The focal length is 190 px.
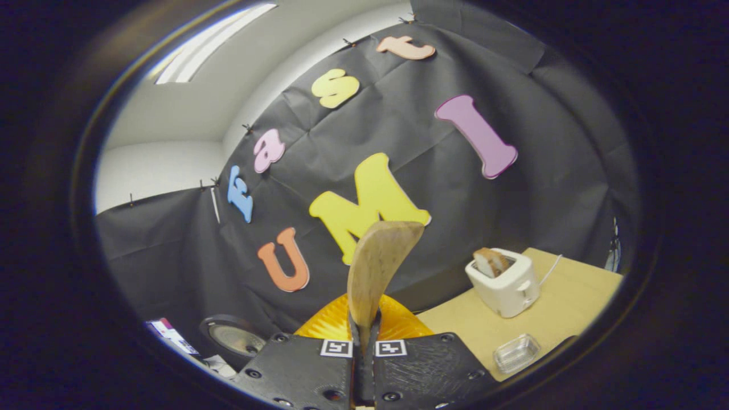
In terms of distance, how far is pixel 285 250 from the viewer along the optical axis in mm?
784

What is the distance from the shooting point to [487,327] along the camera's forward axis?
1.173ft

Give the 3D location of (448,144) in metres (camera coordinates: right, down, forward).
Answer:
(0.267, -0.271, 0.489)

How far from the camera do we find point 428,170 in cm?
53.0

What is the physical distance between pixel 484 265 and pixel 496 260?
0.169 ft

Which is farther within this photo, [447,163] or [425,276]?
[425,276]

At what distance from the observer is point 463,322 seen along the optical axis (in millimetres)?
450

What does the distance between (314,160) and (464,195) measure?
55.5cm

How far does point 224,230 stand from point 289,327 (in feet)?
2.563

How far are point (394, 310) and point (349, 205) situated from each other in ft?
1.818

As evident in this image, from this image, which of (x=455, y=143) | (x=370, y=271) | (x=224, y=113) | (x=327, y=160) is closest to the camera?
(x=370, y=271)

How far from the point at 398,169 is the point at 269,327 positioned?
1176 mm

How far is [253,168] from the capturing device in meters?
0.833

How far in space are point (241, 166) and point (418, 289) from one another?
1121mm

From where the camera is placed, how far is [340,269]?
27.18 inches

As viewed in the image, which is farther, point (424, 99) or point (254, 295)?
point (254, 295)

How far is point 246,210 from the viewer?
87.1 centimetres

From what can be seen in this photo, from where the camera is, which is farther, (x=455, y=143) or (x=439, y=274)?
(x=439, y=274)

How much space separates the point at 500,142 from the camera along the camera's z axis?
41.8 centimetres

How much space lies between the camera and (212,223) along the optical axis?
0.926 meters

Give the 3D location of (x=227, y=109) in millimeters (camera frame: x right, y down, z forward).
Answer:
(-1672, -1592, 1435)

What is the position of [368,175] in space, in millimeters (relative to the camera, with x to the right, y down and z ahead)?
(22, -173, 602)

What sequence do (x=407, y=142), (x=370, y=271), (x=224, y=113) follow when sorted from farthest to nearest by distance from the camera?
(x=224, y=113)
(x=407, y=142)
(x=370, y=271)
